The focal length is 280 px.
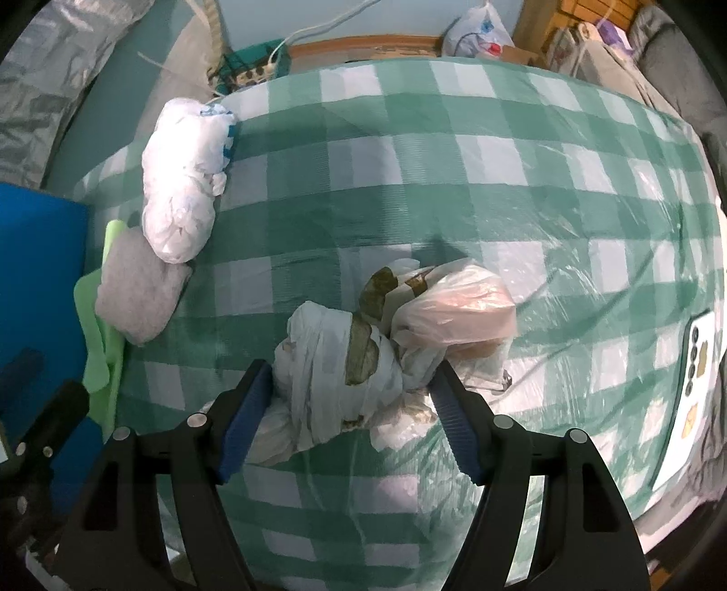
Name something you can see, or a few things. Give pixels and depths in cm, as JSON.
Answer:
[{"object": "checked bedcover", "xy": [522, 191], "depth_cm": 11.6}]

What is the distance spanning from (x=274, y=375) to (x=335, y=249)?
0.063m

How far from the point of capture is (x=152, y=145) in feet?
0.339

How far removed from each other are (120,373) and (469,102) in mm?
286

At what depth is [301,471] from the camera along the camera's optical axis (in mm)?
130

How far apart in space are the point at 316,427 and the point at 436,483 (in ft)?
0.274

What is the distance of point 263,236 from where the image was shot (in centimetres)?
13.5

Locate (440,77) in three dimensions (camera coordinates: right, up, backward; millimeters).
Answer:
(52, 127, -122)

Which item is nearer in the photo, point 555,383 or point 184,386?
point 555,383

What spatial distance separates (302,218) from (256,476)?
5.86 inches

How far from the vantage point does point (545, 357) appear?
113 millimetres

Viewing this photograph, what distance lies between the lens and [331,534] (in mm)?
126

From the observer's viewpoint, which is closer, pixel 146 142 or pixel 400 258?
pixel 400 258

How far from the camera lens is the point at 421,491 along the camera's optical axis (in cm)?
12.0

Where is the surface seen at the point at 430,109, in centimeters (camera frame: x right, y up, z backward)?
(4.2, 9.9, -12.3)

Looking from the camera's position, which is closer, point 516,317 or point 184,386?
point 516,317

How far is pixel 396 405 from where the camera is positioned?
0.096 m

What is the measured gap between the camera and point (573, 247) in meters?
0.111
